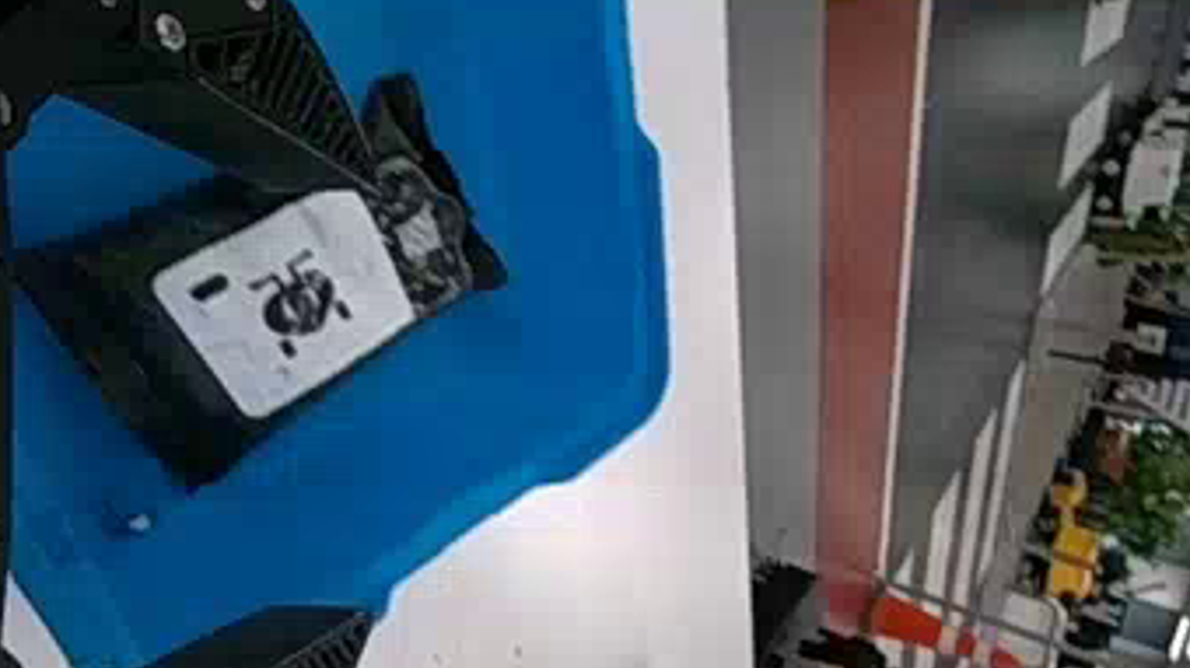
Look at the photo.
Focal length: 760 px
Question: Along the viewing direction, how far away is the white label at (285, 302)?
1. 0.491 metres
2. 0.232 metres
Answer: 2.

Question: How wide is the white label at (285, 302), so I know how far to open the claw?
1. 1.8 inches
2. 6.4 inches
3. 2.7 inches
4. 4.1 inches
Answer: 3.

